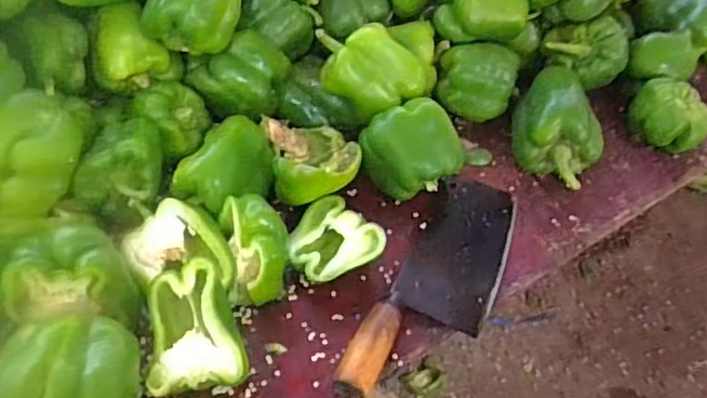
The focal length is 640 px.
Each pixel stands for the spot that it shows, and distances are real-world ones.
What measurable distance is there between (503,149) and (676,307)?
468 millimetres

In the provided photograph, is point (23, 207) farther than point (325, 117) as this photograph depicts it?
No

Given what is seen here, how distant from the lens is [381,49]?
0.63 m

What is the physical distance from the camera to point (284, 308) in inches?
22.67

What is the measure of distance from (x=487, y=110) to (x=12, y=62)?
1.576 feet

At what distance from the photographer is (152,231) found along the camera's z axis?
0.57 m

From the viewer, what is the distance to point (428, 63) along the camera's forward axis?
2.307ft

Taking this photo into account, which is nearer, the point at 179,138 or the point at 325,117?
the point at 179,138

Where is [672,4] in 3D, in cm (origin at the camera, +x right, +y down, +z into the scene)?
(40.5, -24.6, 80.3)

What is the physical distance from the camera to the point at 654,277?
3.307ft

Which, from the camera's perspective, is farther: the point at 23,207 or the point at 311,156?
the point at 311,156

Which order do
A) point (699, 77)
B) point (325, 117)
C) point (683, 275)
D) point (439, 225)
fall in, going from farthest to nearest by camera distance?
1. point (683, 275)
2. point (699, 77)
3. point (325, 117)
4. point (439, 225)

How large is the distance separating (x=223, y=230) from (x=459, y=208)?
246 mm

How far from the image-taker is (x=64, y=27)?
2.073 feet

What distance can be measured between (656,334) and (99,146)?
81.2 centimetres

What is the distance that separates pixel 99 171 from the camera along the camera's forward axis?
1.904ft

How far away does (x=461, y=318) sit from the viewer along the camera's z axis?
571 mm

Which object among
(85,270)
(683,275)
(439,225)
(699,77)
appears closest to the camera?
(85,270)

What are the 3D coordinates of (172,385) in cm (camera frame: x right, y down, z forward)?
(-14.1, 14.5, 49.7)

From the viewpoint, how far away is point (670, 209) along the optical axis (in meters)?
1.09

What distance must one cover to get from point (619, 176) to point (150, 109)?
50.3cm

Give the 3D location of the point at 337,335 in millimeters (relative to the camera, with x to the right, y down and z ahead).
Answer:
(-14, 121, 564)

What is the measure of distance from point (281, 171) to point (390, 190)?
0.11m
